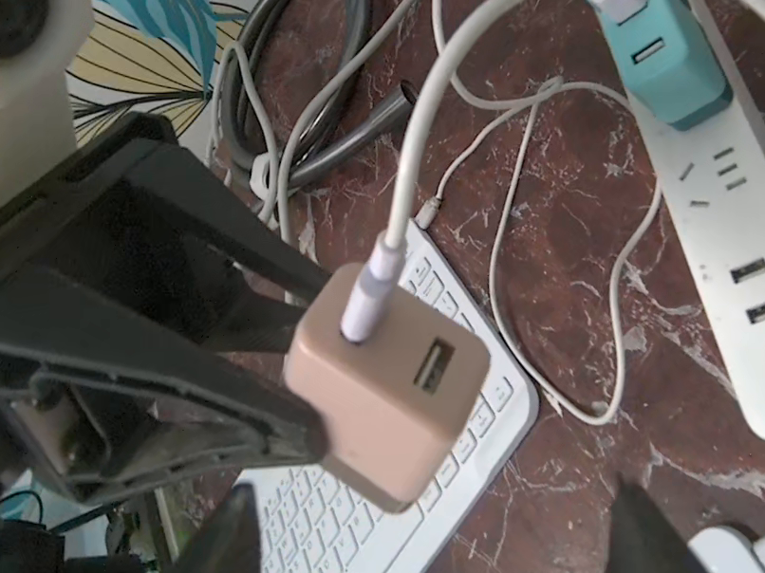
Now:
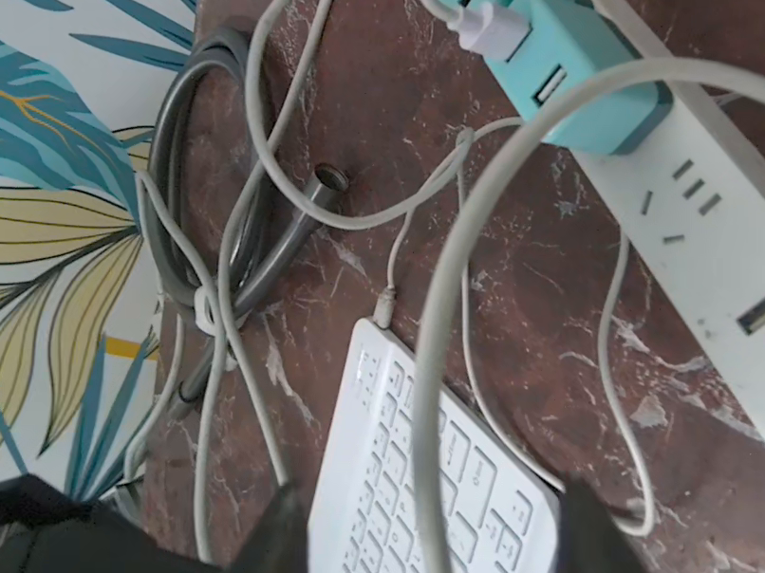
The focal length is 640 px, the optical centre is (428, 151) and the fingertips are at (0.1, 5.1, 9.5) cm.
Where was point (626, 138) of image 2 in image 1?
[688, 115]
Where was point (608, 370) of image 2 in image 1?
[613, 299]
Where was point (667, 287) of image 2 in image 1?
[683, 239]
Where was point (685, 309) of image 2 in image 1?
[692, 256]
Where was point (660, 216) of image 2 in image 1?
[694, 184]
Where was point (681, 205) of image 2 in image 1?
[713, 179]
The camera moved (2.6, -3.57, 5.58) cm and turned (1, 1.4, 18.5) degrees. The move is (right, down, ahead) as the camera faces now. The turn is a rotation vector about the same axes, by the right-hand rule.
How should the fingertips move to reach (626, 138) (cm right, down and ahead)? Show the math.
Same point in image 1: (688, 115)
Lens distortion: small
Without the rotation = (688, 115) rotated by (-1, -1.4, -18.5) degrees = (647, 49)
Disparity in y = 49 - 138 = -89 px
Pixels from centre = 49 - 151 = -102 px
Depth = (focal length * move down - pixels from centre * move ahead) / disparity = (640 * (-3.57) - (-102) * 5.58) / (-89) = (-2284.8 - (-569.16)) / (-89) = -1715.64 / (-89) = 19.3 cm
Right of the camera = (x - centre x) * depth / focal length = (626 - 428) * 19.3 / 640 = 6.0 cm
Down from the camera = (y - centre y) * depth / focal length = (138 - 151) * 19.3 / 640 = -0.4 cm
Offset = (right, down, depth) - fingertips = (6.0, -0.4, 19.3) - (0.1, 5.1, 9.5) = (5.9, -5.5, 9.8) cm
Is that point where the fingertips would close? no
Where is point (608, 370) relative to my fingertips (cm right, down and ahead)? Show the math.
Same point in image 1: (613, 299)
Lens distortion: small
Without the rotation = (613, 299) rotated by (-1, -1.4, -18.5) degrees = (636, 246)
Disparity in y = 246 - 370 = -124 px
Pixels from centre = 246 - 151 = 95 px
Depth = (focal length * move down - pixels from centre * move ahead) / disparity = (640 * (-3.57) - 95 * 5.58) / (-124) = (-2284.8 - 530.1) / (-124) = -2814.9 / (-124) = 22.7 cm
Right of the camera: about 6.4 cm
Down from the camera: about 7.3 cm
Offset = (right, down, depth) - fingertips = (6.4, 7.3, 22.7) - (0.1, 5.1, 9.5) = (6.3, 2.2, 13.2) cm
Is that point where the fingertips would close? no
